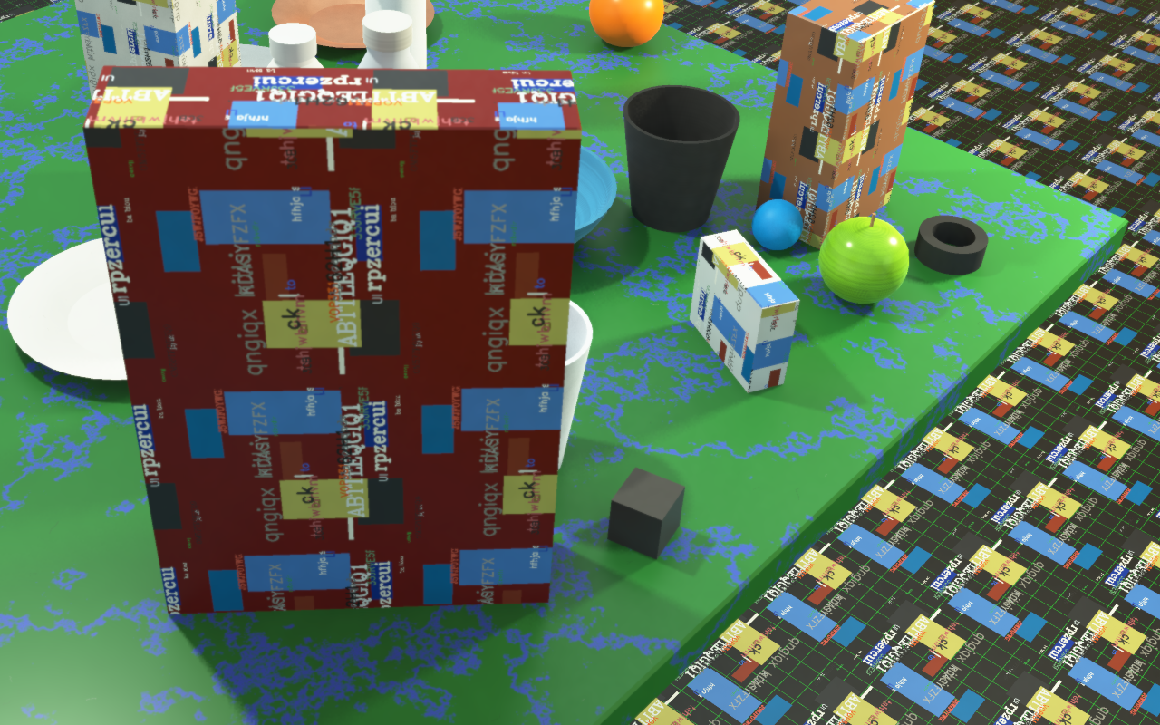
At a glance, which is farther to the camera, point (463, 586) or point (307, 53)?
point (307, 53)

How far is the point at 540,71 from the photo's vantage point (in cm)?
64.9

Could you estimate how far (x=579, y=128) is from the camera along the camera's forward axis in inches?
24.13

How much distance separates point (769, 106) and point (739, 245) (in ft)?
1.080

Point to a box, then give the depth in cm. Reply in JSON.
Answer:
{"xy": [743, 310], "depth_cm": 92.9}

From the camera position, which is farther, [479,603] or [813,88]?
[813,88]

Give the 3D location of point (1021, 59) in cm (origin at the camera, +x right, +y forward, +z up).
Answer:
(84.2, 278.3, 57.8)

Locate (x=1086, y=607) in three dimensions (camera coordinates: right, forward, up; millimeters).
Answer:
(588, 1697, -285)

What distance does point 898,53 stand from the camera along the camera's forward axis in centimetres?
102.7

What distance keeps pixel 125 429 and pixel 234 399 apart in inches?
9.09

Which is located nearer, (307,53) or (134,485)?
(134,485)

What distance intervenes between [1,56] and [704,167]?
0.620 metres

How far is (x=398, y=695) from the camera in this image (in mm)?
746

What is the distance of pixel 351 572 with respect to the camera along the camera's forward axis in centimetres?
76.9

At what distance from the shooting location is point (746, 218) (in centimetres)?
111.0

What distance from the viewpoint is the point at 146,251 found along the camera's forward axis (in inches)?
24.84

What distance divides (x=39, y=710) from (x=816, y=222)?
0.627 meters

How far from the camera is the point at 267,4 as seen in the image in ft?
4.400

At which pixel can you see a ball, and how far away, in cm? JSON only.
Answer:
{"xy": [777, 225], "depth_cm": 105.4}
